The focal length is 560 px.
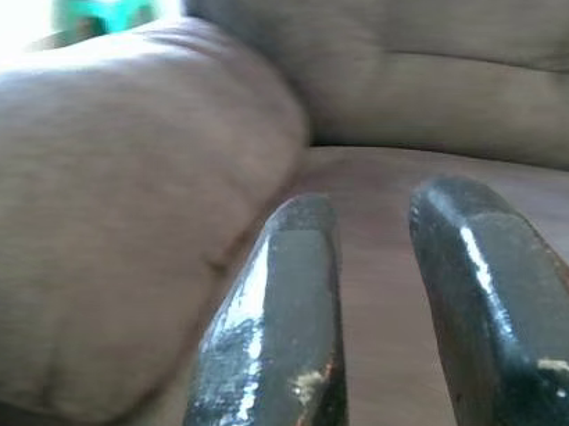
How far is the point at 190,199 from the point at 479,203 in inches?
14.08

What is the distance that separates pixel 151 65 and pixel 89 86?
4.05 inches

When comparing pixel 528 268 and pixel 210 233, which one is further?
pixel 210 233

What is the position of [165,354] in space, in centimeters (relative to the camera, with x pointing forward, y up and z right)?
(35.4, -9.0, -7.5)

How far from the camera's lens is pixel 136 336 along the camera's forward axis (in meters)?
0.334

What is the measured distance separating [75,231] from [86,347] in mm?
67

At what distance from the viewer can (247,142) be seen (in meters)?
0.551

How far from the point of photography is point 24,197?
32.4cm

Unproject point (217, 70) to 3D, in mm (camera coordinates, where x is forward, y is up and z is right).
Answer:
(625, 159, -74)

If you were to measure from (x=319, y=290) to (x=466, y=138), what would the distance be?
76.0cm

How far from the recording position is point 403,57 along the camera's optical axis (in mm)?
749

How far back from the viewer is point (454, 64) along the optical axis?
0.752m

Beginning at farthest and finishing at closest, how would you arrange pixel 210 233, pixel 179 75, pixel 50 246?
pixel 179 75 → pixel 210 233 → pixel 50 246

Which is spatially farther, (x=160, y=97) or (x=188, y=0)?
(x=188, y=0)

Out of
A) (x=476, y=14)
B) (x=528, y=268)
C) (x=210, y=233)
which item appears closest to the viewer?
(x=528, y=268)

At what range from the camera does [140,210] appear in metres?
0.371

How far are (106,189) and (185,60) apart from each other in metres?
0.275

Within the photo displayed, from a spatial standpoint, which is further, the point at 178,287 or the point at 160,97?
the point at 160,97

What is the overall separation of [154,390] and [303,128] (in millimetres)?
478

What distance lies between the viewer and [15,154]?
1.132ft

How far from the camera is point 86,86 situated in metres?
0.448

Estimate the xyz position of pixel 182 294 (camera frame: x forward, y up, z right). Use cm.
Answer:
(37.5, -5.5, -6.8)

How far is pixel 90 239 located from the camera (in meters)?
0.331
